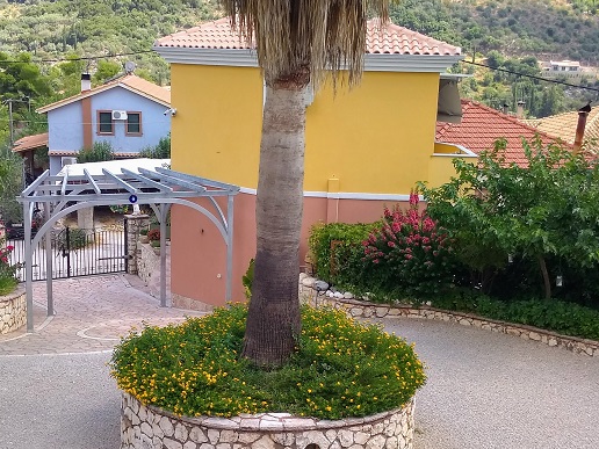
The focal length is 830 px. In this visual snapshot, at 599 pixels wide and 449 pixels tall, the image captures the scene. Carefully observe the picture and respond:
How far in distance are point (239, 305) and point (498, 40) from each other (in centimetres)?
3375

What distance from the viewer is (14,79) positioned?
167ft

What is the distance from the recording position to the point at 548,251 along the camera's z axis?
13.8 metres

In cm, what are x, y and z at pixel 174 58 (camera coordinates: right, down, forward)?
(-290, -384, 1944)

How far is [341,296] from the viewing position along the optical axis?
16.1m

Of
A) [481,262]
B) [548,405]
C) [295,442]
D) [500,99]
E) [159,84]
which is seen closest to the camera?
[295,442]

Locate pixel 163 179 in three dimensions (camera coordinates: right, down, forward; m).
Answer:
(-3.15, -1.04, 19.22)

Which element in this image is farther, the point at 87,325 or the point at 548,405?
the point at 87,325

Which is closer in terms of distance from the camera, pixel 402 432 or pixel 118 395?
pixel 402 432

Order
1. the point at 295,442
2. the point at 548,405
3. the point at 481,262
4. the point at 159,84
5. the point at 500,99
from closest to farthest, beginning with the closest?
1. the point at 295,442
2. the point at 548,405
3. the point at 481,262
4. the point at 500,99
5. the point at 159,84

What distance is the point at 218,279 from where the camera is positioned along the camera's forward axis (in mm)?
19653

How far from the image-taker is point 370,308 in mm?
15939

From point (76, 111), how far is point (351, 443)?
34.1 meters

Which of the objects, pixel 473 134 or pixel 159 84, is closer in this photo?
pixel 473 134

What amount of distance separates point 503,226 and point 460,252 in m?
1.62

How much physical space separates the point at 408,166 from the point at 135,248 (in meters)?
10.3

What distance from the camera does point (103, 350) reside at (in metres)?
14.7

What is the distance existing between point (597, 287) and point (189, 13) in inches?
1736

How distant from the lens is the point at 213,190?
17687mm

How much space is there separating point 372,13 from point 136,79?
118 ft

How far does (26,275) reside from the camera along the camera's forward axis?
16253mm

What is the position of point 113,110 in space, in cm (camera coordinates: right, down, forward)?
(-910, -553, 4067)

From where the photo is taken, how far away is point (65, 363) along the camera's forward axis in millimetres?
13584
